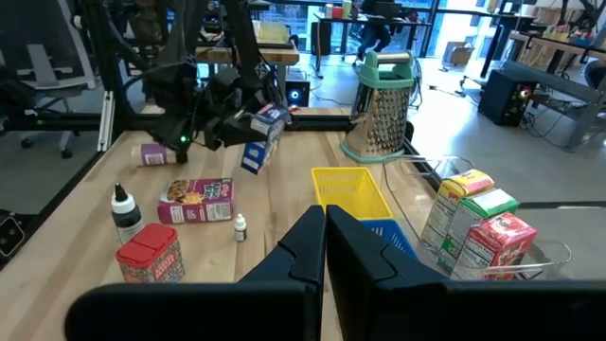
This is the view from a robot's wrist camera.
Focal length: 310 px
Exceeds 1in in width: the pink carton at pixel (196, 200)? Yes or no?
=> Yes.
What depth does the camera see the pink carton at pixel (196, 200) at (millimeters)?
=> It's roughly 512mm from the lens.
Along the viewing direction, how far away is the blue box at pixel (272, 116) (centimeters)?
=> Maybe 55.4cm.
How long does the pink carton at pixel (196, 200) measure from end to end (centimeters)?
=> Looks like 12.0cm.
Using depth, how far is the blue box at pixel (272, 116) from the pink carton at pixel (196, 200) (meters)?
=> Roughly 0.195m in a straight line.
